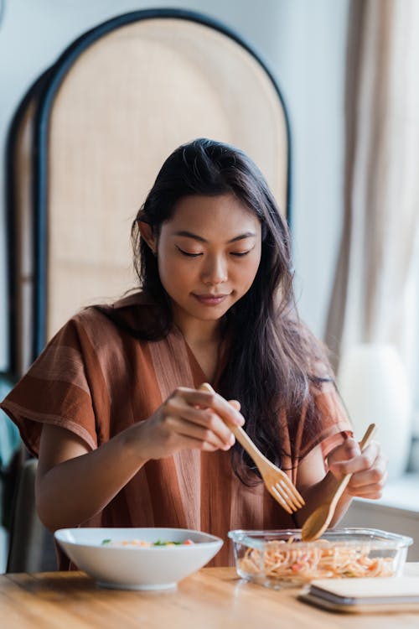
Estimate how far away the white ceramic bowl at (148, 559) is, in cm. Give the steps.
Edge pixels: (57, 543), (222, 543)
Actual size ≈ 18.2 cm
Size in the image = 222 - 57 = 165 px
Focal length ≈ 1290 px
Depth = focal length × actual size / size in the image = 1290 × 18.2 / 165 = 142.3 cm
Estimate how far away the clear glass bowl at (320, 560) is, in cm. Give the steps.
Edge pixels: (234, 558), (407, 555)
Actual size ≈ 20.2 cm
Size in the image = √((407 - 234)² + (558 - 555)²) = 173 px
Depth = focal length × actual size / size in the image = 1290 × 20.2 / 173 = 150.6 cm
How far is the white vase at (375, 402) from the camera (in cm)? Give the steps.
Edge pixels: (367, 343), (390, 478)
Actual size ≈ 31.1 cm
Size in the image = √((390 - 367)² + (478 - 343)²) = 137 px
Depth = focal length × actual size / size in the image = 1290 × 31.1 / 137 = 292.8 cm
